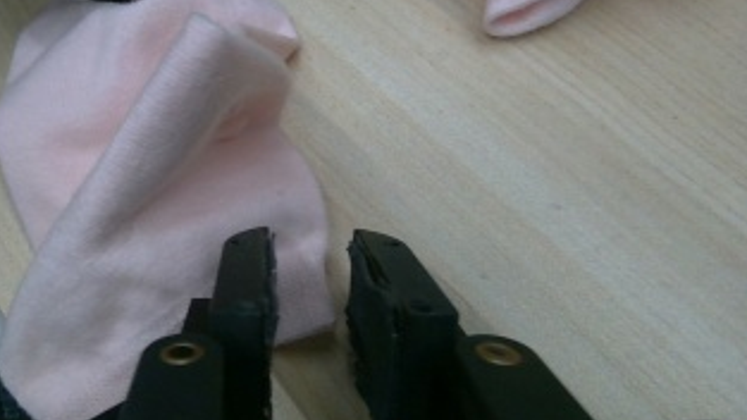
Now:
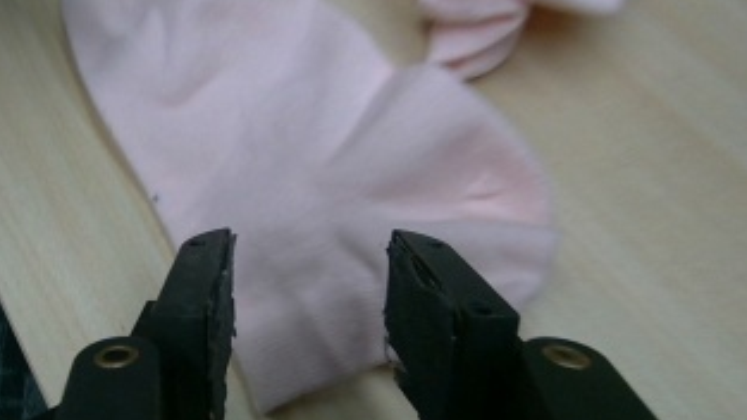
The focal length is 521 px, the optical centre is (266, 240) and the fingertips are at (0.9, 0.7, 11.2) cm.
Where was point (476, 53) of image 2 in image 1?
out of view
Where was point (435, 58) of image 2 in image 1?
[497, 8]
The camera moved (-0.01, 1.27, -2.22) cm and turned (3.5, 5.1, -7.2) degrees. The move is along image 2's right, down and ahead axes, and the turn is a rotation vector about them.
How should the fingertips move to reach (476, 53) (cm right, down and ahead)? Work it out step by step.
Same point in image 1: out of view, so can't triangulate
Estimated depth ~ 14.8 cm
Right of the camera = (x - centre x) * depth / focal length = (476 - 266) * 14.8 / 521 = 6.0 cm
Down from the camera = (y - centre y) * depth / focal length = (53 - 240) * 14.8 / 521 = -5.3 cm
Offset = (right, down, depth) - fingertips = (6.0, -5.3, 14.8) - (0.9, 0.7, 11.2) = (5.1, -6.0, 3.6) cm
Between the fingers? no
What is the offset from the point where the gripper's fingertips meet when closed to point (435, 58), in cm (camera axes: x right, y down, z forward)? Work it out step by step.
Same point in image 1: (497, 8)
Lens distortion: small
Corrected for the turn = (497, 8) rotated by (-3.5, -5.1, 7.2) degrees = (462, 78)
Parallax in x = 462 - 435 = 27 px
Pixels from centre = 462 - 266 = 196 px
Depth = (focal length * move right - pixels from centre * move ahead) / parallax = (521 * (-0.01) - 196 * (-2.22)) / 27 = (-5.21 - (-435.12)) / 27 = 429.91 / 27 = 15.9 cm
Right of the camera = (x - centre x) * depth / focal length = (435 - 266) * 15.9 / 521 = 5.2 cm
Down from the camera = (y - centre y) * depth / focal length = (58 - 240) * 15.9 / 521 = -5.6 cm
Offset = (right, down, depth) - fingertips = (5.2, -5.6, 15.9) - (0.9, 0.7, 11.2) = (4.3, -6.3, 4.7) cm
Between the fingers? no
